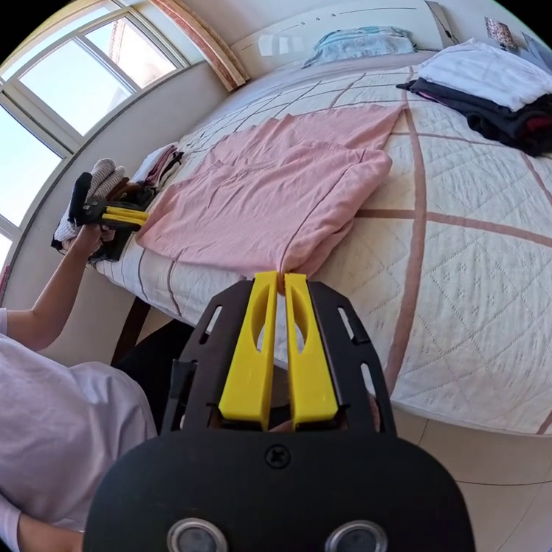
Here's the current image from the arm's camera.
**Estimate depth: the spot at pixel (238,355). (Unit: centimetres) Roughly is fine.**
7 centimetres

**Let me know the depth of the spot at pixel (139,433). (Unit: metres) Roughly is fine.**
0.22 metres

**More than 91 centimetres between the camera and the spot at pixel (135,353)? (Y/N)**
N

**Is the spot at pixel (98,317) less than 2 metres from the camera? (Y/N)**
Y

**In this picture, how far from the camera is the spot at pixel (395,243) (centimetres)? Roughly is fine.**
16 centimetres

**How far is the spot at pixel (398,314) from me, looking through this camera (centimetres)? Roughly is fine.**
14 centimetres

